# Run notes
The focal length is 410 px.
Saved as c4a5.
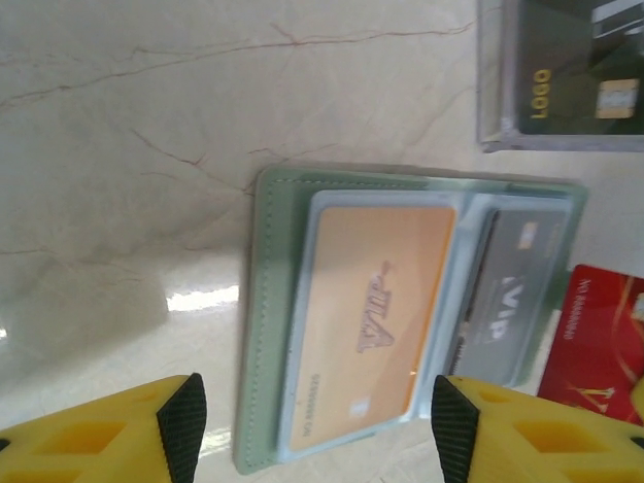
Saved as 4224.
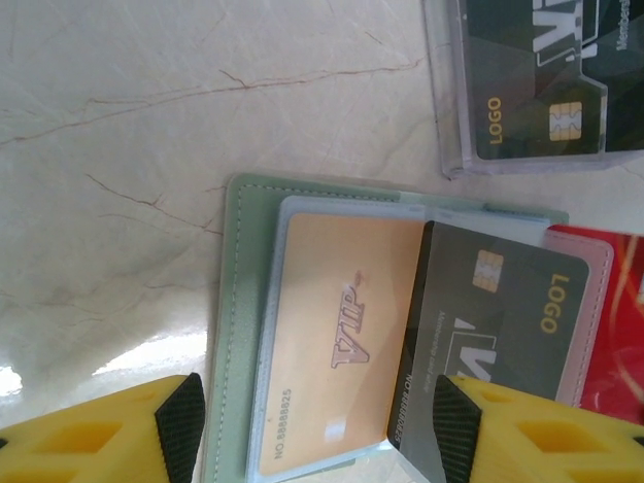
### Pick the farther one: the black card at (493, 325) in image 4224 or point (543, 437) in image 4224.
the black card at (493, 325) in image 4224

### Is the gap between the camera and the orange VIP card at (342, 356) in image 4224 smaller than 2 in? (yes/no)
no

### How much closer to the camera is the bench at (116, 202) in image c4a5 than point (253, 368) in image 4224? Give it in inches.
1.2 in

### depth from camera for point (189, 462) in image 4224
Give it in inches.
3.3 in

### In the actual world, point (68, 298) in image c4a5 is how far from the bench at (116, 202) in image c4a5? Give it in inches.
1.0 in

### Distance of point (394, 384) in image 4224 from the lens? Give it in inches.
5.8 in

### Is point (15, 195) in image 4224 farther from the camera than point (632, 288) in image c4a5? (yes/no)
no

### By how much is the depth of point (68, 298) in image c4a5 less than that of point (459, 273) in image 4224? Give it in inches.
1.3 in

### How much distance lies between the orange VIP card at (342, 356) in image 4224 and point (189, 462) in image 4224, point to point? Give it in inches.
2.4 in

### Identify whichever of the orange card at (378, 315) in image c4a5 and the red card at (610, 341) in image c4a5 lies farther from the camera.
the red card

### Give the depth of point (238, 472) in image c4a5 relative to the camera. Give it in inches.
5.5 in

